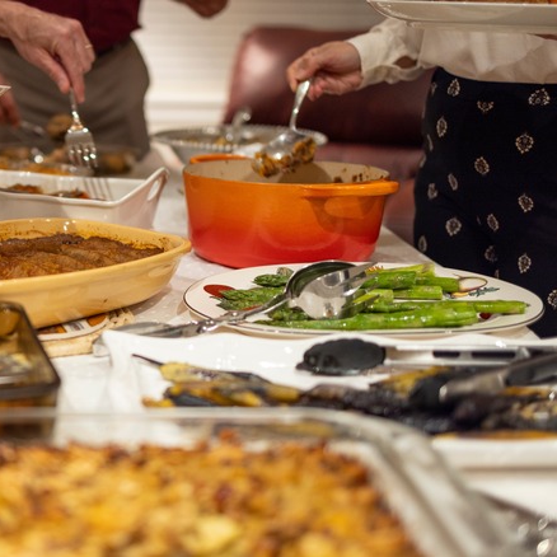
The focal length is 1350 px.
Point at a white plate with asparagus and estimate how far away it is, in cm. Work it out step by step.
Pixel: (387, 307)
Edge pixels: (183, 299), (542, 304)
Span in the image = √((542 - 183)² + (304 - 299)²) = 359 px
Actual span ≈ 35.4 cm
Depth = focal length × actual span / span in the image = 1350 × 35.4 / 359 = 133.1 cm
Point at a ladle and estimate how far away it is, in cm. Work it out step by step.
Pixel: (299, 291)
Edge pixels: (116, 330), (370, 266)
Span in the image = √((370 - 116)² + (330 - 266)²) = 262 px
Actual span ≈ 25.2 cm
Depth = focal length × actual span / span in the image = 1350 × 25.2 / 262 = 129.8 cm
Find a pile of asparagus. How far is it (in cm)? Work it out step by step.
Pixel: (383, 302)
Edge pixels: (220, 299), (525, 304)
Span in the image = √((525 - 220)² + (304 - 299)²) = 305 px
Actual span ≈ 29.9 cm
Depth = focal length × actual span / span in the image = 1350 × 29.9 / 305 = 132.3 cm
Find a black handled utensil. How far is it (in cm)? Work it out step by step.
Pixel: (403, 356)
Edge pixels: (296, 366), (556, 349)
Span in the image = √((556 - 296)² + (366 - 349)²) = 261 px
Actual span ≈ 22.1 cm
Depth = focal length × actual span / span in the image = 1350 × 22.1 / 261 = 114.3 cm
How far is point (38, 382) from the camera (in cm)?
103.6
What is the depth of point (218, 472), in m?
0.95
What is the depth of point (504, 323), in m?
1.26
